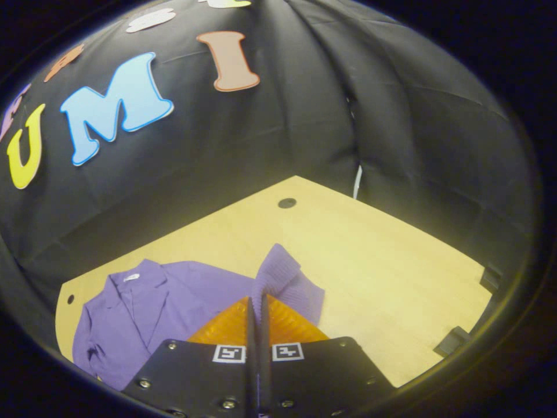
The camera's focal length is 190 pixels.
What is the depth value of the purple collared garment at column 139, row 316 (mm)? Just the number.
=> 242
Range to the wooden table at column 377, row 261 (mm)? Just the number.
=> 303
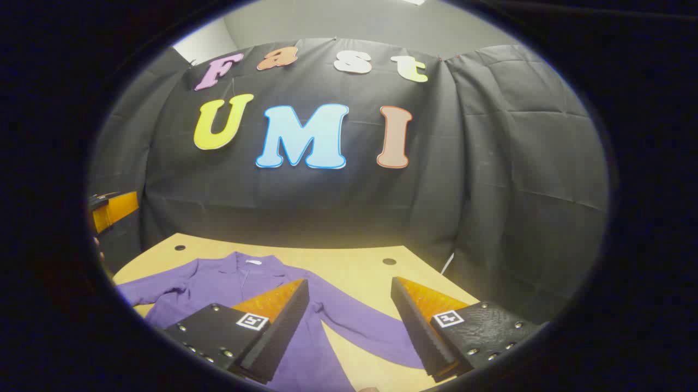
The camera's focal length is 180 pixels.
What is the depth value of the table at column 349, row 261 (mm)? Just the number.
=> 595
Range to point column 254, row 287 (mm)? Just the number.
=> 373
